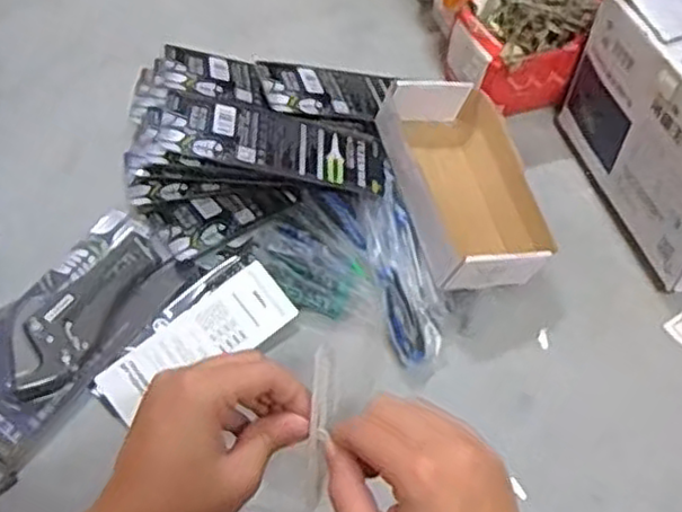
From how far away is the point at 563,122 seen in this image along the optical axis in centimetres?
105.9

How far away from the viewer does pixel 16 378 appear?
761mm

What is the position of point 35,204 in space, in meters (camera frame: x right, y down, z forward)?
(-0.403, -0.068, 0.985)

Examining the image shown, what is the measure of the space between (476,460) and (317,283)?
55.3 cm

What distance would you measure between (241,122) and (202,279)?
0.188 meters

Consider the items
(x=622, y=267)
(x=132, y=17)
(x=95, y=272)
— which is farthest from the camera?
(x=132, y=17)

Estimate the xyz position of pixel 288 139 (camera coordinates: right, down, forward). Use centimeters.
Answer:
(-6.3, -13.6, 90.5)

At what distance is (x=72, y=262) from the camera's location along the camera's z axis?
2.818 feet

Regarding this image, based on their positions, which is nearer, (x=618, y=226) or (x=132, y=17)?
(x=618, y=226)

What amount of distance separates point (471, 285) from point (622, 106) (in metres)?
0.270

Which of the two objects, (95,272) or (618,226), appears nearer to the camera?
(95,272)

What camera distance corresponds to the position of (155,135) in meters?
0.865

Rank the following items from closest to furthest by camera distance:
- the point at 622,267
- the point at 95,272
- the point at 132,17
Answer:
1. the point at 95,272
2. the point at 622,267
3. the point at 132,17

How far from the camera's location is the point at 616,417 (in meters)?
0.834

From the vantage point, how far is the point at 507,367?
859 millimetres

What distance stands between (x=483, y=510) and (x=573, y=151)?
2.649ft

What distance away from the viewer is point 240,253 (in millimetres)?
931

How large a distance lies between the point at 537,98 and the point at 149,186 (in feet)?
1.730

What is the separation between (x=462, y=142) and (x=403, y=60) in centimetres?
25.4

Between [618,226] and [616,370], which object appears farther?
[618,226]

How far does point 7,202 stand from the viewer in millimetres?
976

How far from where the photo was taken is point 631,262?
0.938m

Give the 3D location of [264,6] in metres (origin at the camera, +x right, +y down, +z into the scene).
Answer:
(-0.122, -0.389, 1.214)
